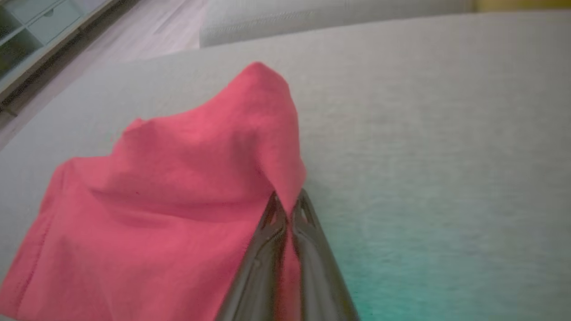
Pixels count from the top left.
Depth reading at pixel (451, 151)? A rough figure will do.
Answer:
Around 127 millimetres.
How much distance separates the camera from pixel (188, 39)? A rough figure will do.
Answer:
Looks like 1314 millimetres.
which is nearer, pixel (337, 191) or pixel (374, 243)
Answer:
Pixel (374, 243) is in front.
